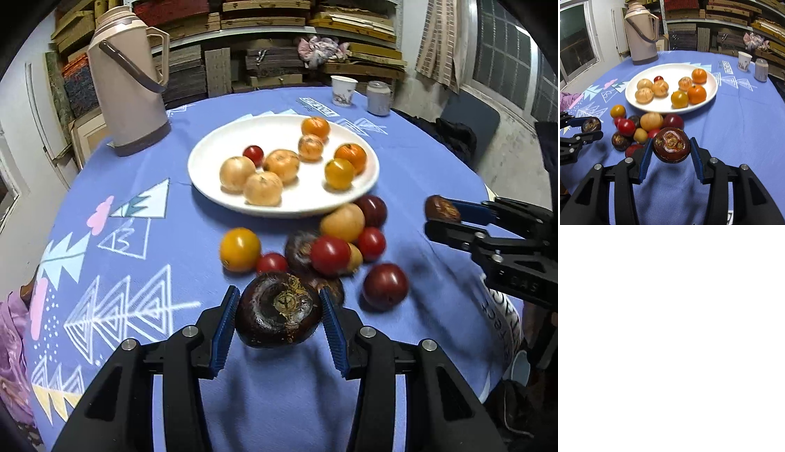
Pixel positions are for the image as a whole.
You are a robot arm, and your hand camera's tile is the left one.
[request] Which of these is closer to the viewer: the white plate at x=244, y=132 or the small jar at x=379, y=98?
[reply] The white plate.
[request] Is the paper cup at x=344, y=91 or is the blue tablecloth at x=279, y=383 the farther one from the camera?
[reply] The paper cup.
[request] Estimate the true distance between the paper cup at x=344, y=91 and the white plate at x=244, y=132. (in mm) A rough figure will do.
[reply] 340 mm.
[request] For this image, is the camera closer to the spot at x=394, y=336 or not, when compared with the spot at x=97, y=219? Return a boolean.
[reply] True
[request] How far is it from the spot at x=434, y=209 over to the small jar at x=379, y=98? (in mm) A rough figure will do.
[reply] 461 mm.
